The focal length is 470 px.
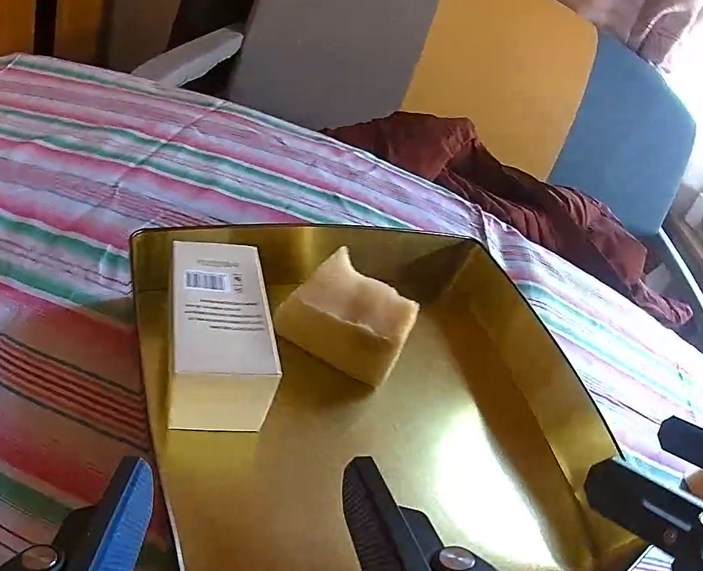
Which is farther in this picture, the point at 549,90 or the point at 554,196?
the point at 549,90

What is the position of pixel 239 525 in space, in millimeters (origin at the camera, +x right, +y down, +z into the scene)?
(-51, 117, 204)

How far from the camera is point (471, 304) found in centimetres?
39.1

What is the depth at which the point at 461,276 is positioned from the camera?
397 millimetres

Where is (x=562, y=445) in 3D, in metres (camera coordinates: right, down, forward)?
(0.160, 0.109, 0.310)

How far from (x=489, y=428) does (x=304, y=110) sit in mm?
888

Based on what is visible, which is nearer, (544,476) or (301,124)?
(544,476)

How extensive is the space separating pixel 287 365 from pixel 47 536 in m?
0.173

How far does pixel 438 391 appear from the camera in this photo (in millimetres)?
320

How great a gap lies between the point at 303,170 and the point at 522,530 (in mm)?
389

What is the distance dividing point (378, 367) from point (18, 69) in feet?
2.103

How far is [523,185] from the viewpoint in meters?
0.696

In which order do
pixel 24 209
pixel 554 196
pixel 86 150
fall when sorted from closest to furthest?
pixel 24 209
pixel 86 150
pixel 554 196

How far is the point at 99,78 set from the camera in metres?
0.534

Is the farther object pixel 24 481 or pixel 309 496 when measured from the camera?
pixel 309 496

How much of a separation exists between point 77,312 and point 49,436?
0.092 metres

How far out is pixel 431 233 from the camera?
0.368 metres

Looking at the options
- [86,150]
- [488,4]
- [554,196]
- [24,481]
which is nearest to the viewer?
[24,481]

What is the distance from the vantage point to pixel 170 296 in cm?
23.0

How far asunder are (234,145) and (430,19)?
68.7 cm

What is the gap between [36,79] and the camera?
19.36 inches

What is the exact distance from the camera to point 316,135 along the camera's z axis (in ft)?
1.871

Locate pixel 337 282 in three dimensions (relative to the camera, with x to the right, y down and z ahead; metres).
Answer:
(-0.009, -0.002, 0.287)
